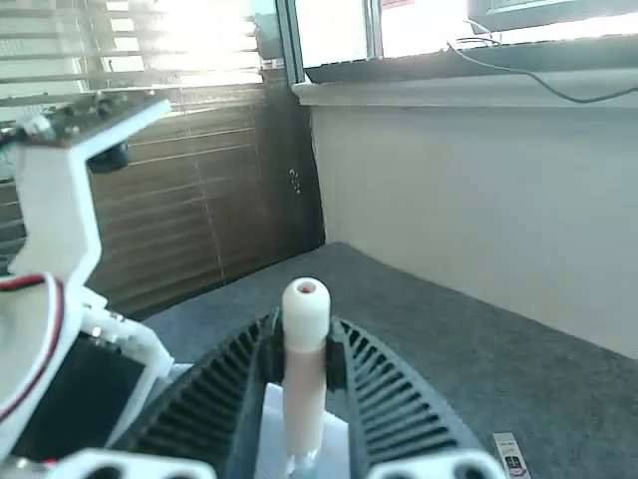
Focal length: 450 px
[request] ok so the spot at <171, 227> and the spot at <527, 69>, which one is further away from the camera in this shot
[reply] the spot at <171, 227>
[request] ok so the spot at <414, 335> and the spot at <604, 214>, which one is further away from the camera in this shot
[reply] the spot at <414, 335>
[request] ok so the spot at <537, 315> and the spot at <521, 395>, which one is further away from the camera in this shot
[reply] the spot at <537, 315>
[request] What distance is the spot at <476, 76> from the camera at, in cm? No need to be exact.
[reply] 50 centimetres
